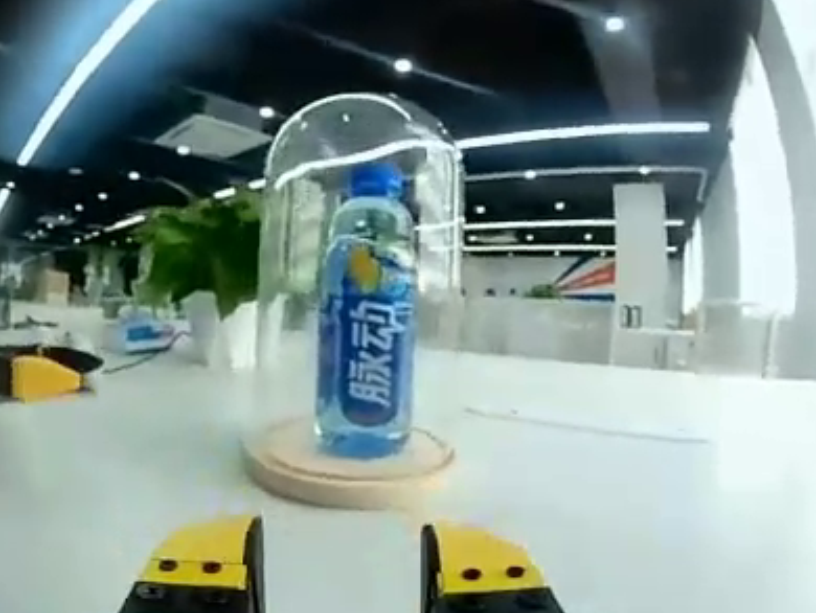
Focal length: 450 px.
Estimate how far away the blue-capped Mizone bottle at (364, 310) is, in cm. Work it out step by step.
Actual size ≈ 6.3 cm
Endpoints: (321, 309), (413, 312)
Size in the image = √((413 - 321)² + (312 - 309)²) = 92 px
Depth = focal length · actual size / size in the image = 450 · 6.3 / 92 = 30.8 cm
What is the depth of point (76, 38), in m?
2.353
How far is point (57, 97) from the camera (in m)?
2.915
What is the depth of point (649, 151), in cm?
367.6
